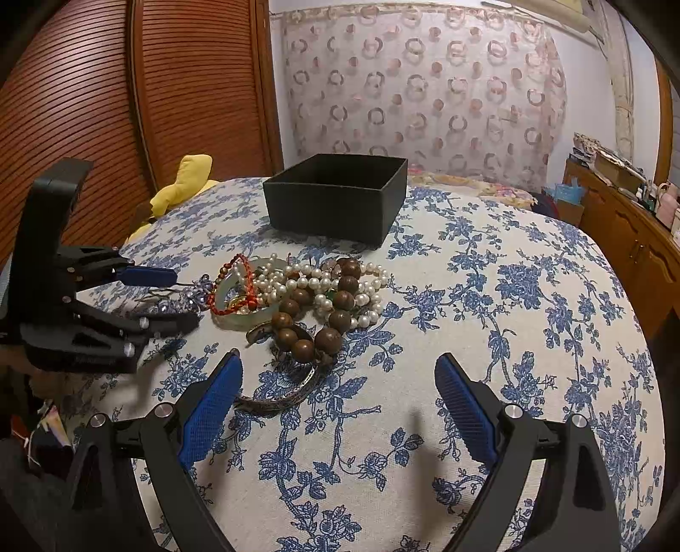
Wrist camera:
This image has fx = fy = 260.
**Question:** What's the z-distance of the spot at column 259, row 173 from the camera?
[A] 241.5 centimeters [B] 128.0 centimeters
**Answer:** B

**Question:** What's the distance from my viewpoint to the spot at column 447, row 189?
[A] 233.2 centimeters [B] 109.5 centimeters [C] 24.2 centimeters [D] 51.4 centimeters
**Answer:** B

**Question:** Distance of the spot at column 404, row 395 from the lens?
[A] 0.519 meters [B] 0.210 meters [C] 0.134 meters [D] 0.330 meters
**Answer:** C

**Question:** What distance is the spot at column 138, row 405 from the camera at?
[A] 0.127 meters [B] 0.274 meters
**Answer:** A

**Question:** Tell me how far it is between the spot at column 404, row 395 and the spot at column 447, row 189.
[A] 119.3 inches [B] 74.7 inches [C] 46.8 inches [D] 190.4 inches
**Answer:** C

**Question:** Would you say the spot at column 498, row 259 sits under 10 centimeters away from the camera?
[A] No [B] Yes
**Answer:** A

